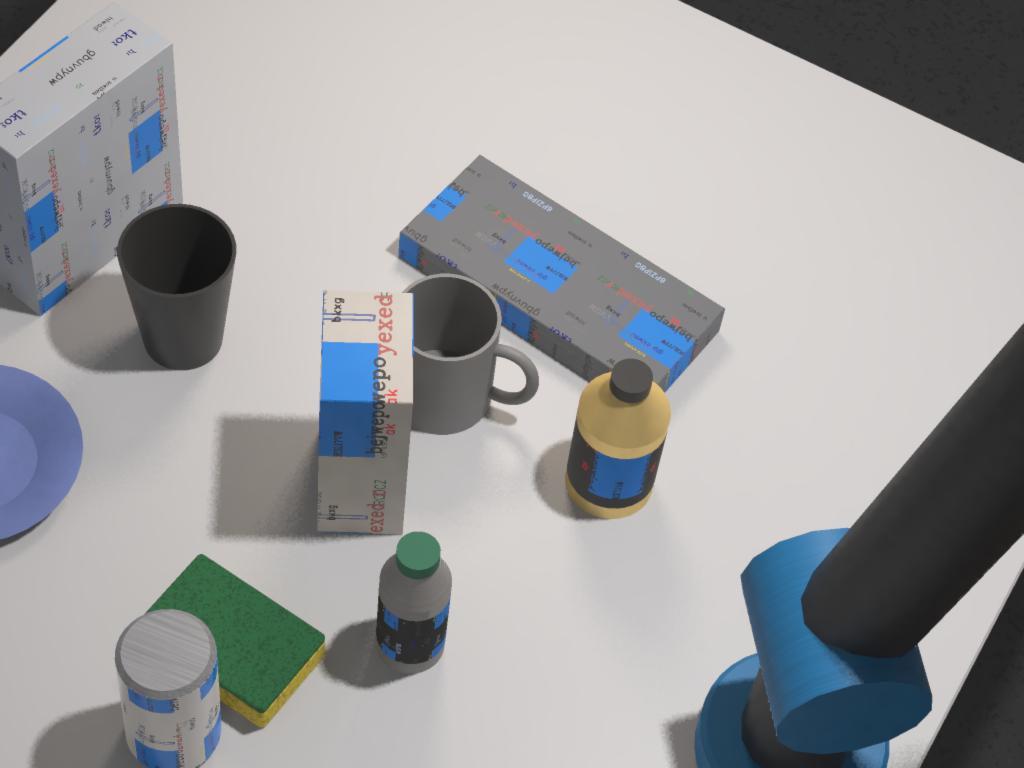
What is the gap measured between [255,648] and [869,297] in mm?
596

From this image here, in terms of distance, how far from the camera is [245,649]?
1558mm

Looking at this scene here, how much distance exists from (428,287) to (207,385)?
0.192 meters

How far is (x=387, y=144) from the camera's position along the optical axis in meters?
1.868

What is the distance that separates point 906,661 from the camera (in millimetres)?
1389

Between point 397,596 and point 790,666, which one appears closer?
point 790,666

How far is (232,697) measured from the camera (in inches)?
60.90

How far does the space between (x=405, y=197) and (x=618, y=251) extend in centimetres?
18.8

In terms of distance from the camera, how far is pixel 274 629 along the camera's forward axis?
1.569 meters

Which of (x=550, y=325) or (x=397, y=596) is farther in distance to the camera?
(x=550, y=325)

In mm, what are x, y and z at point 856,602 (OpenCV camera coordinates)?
(209, 133, 1350)

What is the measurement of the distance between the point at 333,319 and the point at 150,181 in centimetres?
28.7

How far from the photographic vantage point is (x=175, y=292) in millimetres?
1738

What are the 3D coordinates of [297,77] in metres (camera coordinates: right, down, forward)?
(-0.184, -0.262, 1.902)

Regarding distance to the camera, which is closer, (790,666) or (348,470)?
(790,666)

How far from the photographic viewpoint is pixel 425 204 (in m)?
1.835

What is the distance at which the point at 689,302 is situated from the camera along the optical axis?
1.759 metres
